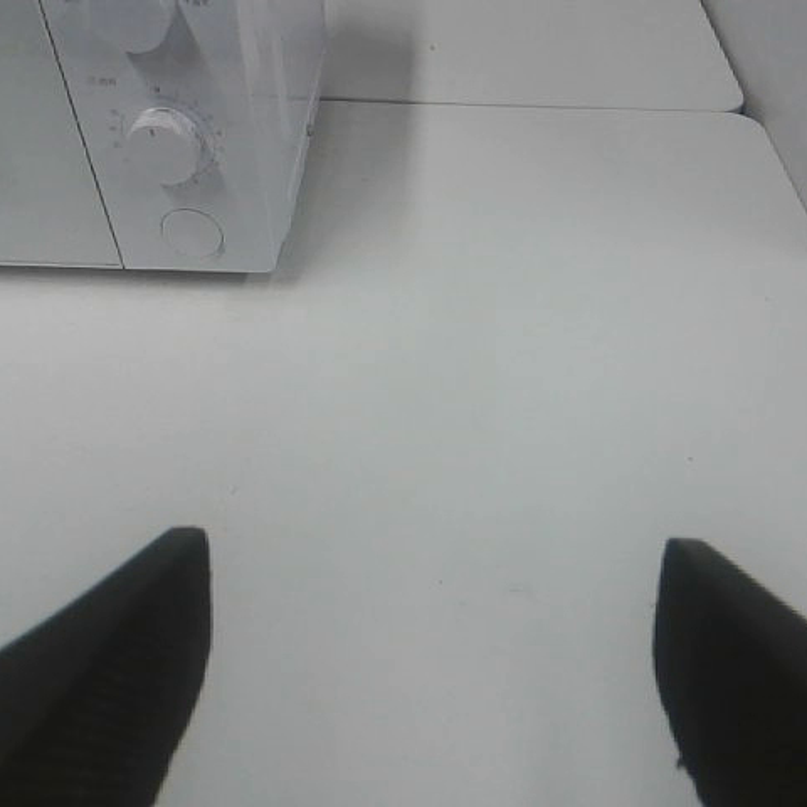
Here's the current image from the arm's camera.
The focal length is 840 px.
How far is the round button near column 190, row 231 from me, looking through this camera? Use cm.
approx. 47 cm
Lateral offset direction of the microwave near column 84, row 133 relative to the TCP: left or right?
left
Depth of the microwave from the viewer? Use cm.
approx. 43 cm
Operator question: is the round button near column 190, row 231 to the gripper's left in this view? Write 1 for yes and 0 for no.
1
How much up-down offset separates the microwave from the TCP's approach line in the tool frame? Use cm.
3 cm up
